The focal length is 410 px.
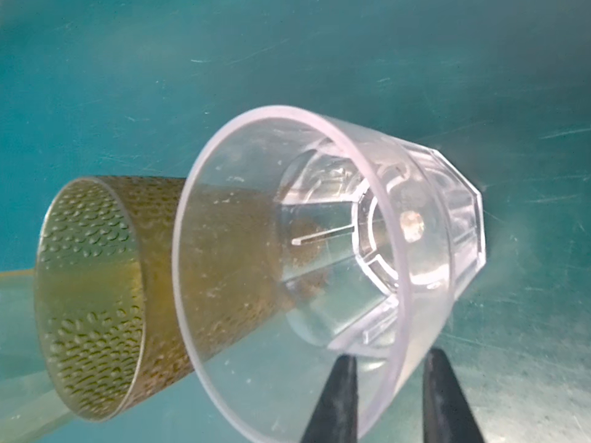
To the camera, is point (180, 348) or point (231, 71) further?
point (231, 71)

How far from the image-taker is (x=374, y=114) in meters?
0.191

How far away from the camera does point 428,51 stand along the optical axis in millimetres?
169

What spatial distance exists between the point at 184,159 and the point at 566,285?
0.237m

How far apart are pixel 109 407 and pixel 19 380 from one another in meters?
0.080

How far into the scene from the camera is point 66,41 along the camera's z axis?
0.402m

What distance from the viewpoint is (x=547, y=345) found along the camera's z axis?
15.1cm

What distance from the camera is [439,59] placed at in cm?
16.6

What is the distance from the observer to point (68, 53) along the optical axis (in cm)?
40.0

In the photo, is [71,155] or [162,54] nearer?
[162,54]

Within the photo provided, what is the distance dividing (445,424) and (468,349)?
0.110 m

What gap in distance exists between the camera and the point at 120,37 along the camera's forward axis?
0.341 m

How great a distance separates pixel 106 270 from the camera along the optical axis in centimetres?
18.6

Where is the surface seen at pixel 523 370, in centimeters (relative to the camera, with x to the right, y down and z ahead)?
(8.9, 5.4, 15.9)

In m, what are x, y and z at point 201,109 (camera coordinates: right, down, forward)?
(-0.059, -0.070, 0.280)

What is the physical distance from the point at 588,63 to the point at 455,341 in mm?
117

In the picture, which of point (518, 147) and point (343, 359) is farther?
point (518, 147)
